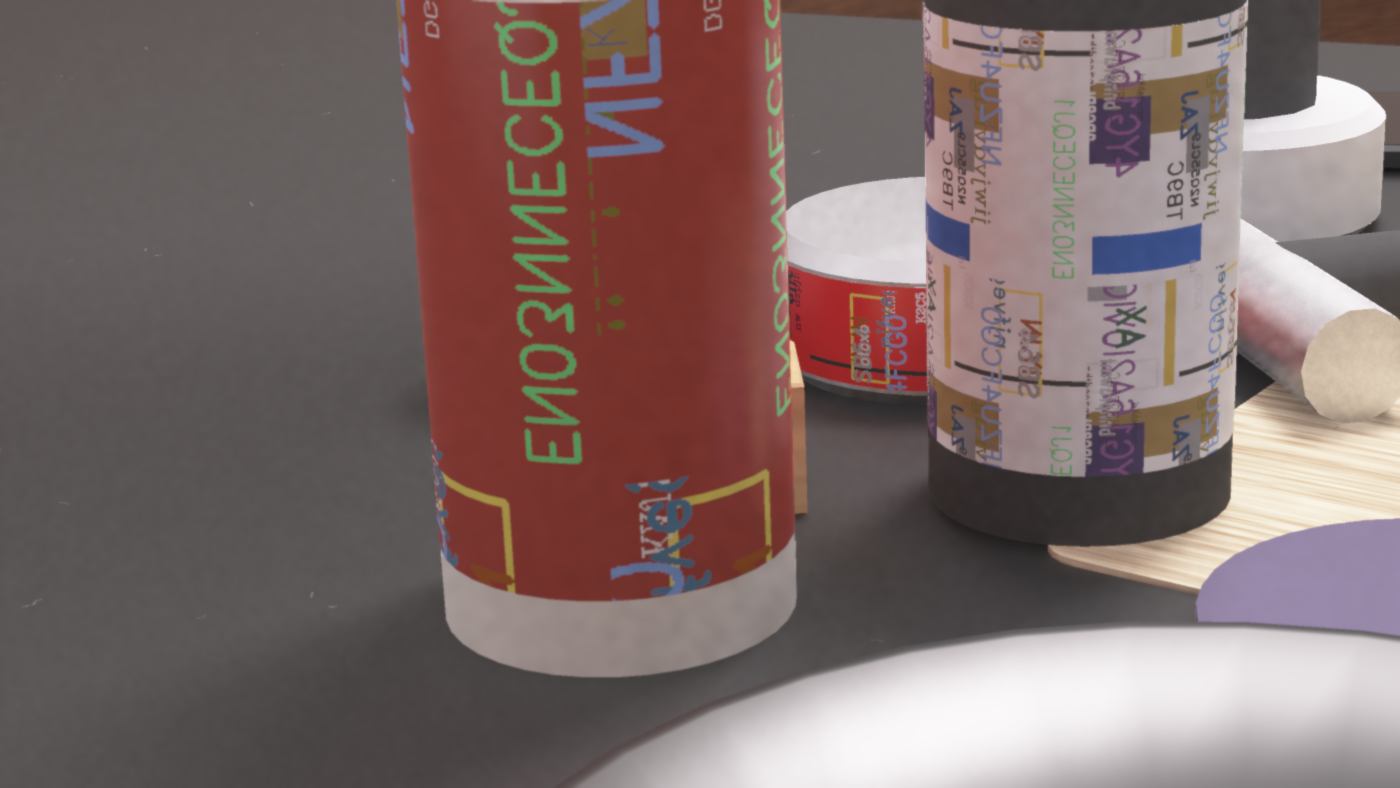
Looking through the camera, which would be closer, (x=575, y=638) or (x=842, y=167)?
(x=575, y=638)

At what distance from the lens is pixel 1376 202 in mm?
702

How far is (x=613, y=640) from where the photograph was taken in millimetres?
453

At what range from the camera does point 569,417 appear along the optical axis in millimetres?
440

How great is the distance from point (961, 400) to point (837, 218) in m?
0.117

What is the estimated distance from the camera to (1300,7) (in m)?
0.685

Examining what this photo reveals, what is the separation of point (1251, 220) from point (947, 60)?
0.221m

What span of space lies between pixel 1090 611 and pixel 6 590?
21.5 centimetres

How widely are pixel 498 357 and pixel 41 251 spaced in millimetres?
343

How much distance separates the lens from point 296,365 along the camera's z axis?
63.2 cm

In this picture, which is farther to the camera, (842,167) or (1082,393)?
(842,167)

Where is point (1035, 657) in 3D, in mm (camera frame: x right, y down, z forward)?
(54, 42, 404)

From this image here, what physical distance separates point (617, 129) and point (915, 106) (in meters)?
0.464

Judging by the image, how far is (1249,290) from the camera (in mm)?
584

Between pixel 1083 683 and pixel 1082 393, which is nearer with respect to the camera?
pixel 1083 683

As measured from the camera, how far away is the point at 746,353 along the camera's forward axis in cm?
44.8

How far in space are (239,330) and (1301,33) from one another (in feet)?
0.979

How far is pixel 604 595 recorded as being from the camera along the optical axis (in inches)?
17.73

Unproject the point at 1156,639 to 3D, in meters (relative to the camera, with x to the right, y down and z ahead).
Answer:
(0.074, 0.040, 0.406)

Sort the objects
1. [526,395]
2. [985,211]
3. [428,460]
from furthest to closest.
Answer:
[428,460], [985,211], [526,395]

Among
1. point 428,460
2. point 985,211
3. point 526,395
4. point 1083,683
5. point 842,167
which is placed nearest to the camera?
point 1083,683

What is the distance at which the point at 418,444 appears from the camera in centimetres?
57.5

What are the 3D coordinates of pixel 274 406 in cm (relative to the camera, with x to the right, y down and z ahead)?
(-10.2, 0.3, 60.3)
